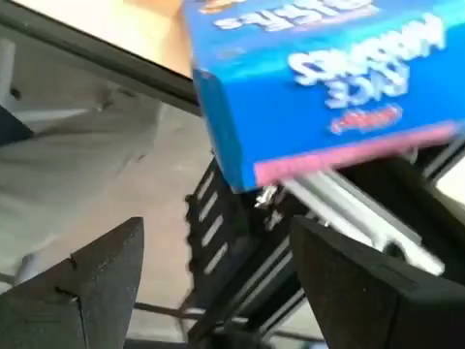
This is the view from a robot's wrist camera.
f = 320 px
> Point the gripper at the blue box at pixel x=340, y=79: going by the camera picture, up or down?
Up.
> Please say if the blue box at pixel x=340, y=79 is on the left or right of the tool.
Right.
